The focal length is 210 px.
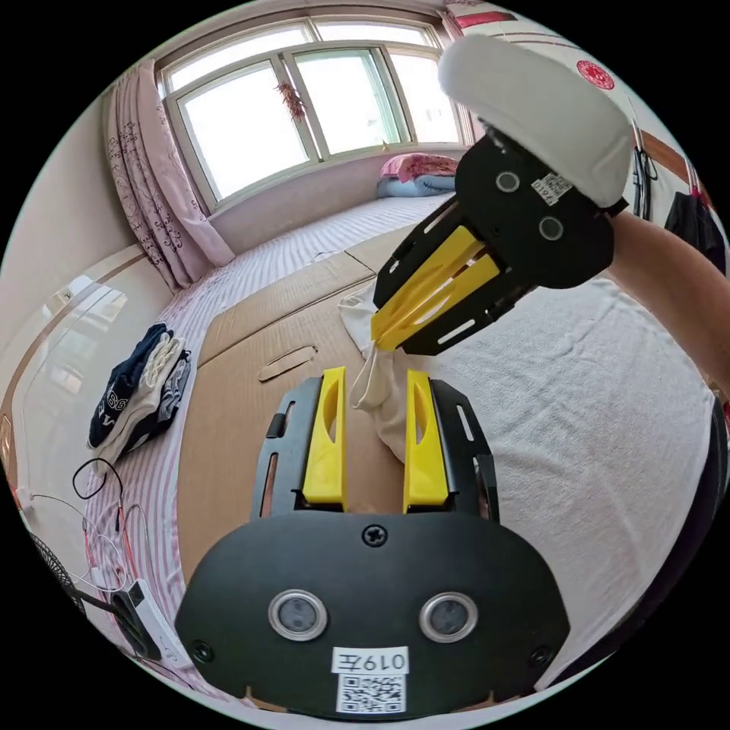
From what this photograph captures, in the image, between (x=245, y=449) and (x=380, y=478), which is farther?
(x=245, y=449)

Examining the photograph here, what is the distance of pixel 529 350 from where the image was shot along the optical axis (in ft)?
0.908

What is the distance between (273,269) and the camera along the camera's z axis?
3.106 feet

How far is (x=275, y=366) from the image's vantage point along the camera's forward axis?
410 millimetres

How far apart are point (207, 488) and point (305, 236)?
1.473 metres

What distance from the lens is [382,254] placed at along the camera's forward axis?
0.644 meters

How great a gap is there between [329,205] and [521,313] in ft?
6.948

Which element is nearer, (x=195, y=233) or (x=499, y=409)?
(x=499, y=409)

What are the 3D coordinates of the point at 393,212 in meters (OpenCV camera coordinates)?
(0.165, -1.013, 1.159)

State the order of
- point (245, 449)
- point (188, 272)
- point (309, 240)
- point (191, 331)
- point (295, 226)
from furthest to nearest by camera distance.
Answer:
point (295, 226), point (188, 272), point (309, 240), point (191, 331), point (245, 449)

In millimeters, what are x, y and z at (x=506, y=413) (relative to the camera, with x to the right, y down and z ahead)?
(174, 54, 233)

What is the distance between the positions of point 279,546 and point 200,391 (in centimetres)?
55.8

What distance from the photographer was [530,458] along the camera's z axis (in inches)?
7.50

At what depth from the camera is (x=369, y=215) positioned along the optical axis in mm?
1228

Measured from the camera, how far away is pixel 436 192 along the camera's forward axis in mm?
1375

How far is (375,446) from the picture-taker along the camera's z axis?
25.7 centimetres

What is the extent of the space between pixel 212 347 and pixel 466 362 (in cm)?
67.5

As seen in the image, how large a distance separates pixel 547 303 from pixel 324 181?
2.205 metres

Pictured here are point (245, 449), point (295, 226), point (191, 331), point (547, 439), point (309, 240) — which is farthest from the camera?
point (295, 226)

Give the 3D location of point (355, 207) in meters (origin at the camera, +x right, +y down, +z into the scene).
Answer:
(-0.116, -1.527, 1.673)

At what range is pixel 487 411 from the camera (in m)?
0.243

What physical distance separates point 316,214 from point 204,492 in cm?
223.7
